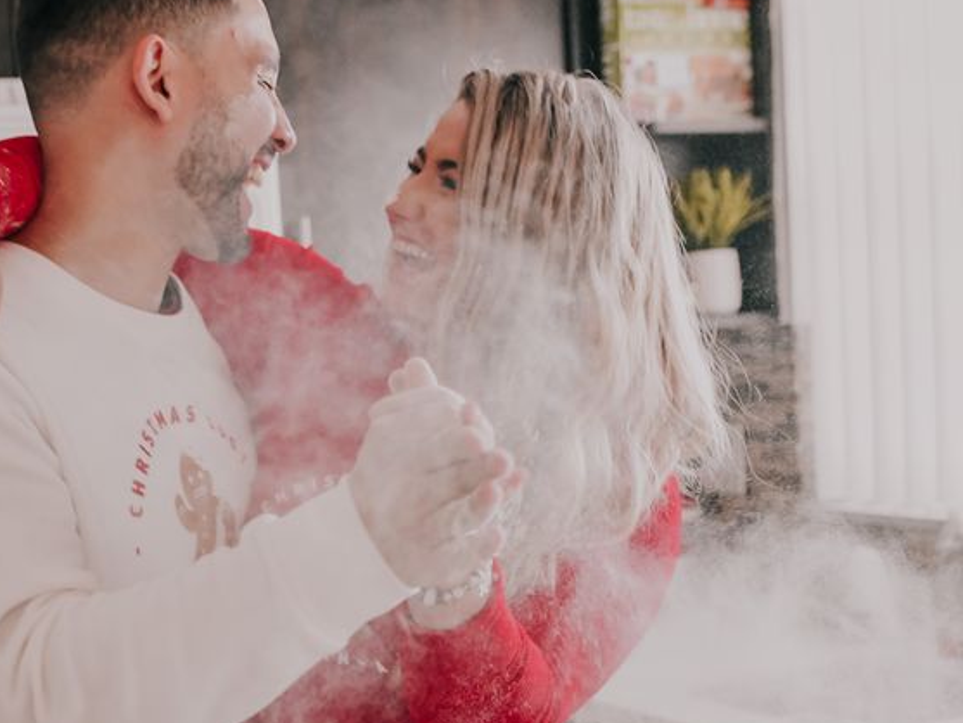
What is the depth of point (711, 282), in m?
3.088
